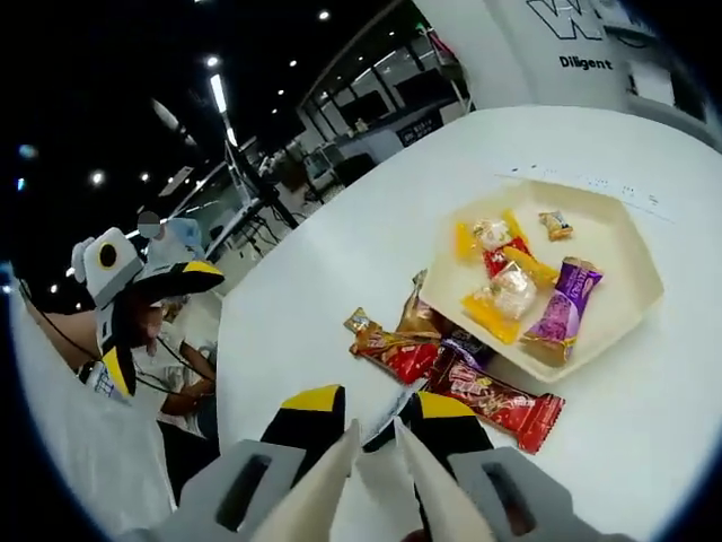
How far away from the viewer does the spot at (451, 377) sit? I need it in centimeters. Maybe 14.6 cm.
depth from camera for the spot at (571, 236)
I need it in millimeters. Roughly 169 mm.
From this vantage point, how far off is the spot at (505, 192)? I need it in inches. About 8.9 in.
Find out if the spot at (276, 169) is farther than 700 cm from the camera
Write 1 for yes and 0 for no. 0
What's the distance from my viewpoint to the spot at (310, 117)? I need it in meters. It's 4.268 m away.
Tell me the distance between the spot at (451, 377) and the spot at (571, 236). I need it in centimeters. The distance is about 17.6 cm.
